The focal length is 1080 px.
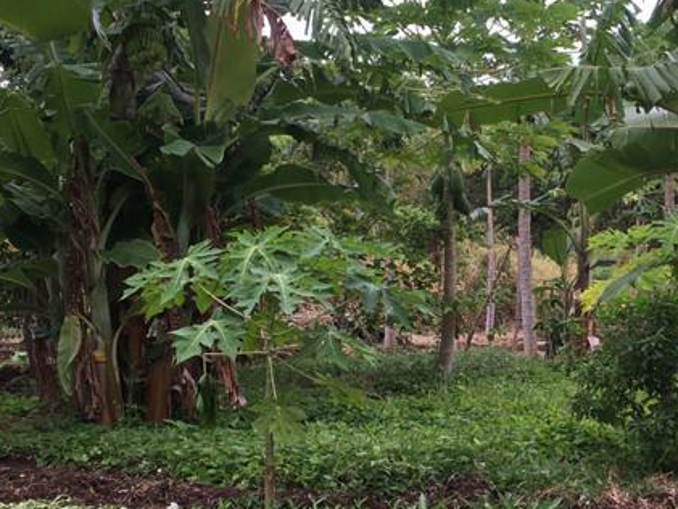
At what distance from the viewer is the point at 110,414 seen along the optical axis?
8.87 meters

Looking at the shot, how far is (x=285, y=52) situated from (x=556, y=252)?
9.79 metres

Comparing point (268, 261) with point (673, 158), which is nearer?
point (268, 261)

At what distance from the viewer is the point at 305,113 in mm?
8966

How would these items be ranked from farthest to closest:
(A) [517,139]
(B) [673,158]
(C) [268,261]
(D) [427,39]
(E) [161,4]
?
(A) [517,139] → (D) [427,39] → (E) [161,4] → (B) [673,158] → (C) [268,261]

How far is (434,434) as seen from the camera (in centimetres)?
740

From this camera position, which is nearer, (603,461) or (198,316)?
(603,461)

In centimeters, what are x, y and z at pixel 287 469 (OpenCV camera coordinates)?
(-29, 123, 624)

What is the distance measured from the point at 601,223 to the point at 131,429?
42.4 feet

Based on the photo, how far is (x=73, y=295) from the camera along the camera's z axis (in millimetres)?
9210

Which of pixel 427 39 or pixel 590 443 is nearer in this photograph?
pixel 590 443

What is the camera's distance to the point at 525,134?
12.2m

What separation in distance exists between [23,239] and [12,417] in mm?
1524

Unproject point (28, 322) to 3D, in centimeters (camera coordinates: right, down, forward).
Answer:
(-290, 67, 1094)

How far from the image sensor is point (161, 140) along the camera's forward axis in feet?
29.8

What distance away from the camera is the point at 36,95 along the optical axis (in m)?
9.25

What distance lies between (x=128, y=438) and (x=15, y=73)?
559 cm

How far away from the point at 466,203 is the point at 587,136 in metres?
3.03

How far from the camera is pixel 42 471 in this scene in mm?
7244

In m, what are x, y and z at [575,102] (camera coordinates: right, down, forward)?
(1.27, -0.82, 5.75)

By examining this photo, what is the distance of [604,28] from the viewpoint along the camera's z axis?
6.27m

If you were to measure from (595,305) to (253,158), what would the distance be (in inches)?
129

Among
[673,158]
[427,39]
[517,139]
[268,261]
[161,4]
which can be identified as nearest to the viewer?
[268,261]
